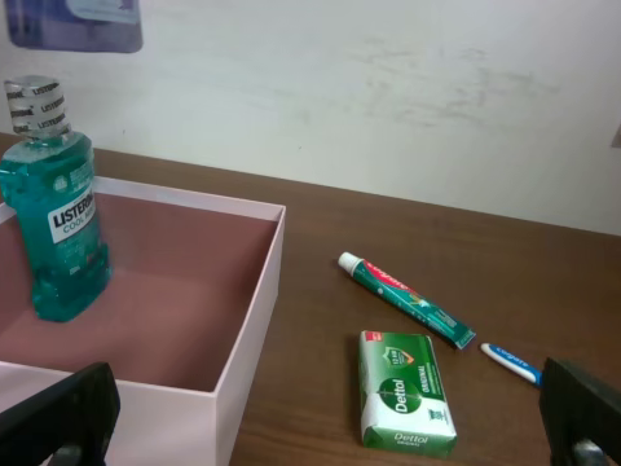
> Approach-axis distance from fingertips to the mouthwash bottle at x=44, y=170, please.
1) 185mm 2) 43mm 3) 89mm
1)
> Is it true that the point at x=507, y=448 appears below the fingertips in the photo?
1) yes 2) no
1)
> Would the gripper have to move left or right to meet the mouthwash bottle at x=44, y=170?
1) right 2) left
2)
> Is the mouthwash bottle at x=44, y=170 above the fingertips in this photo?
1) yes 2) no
1)
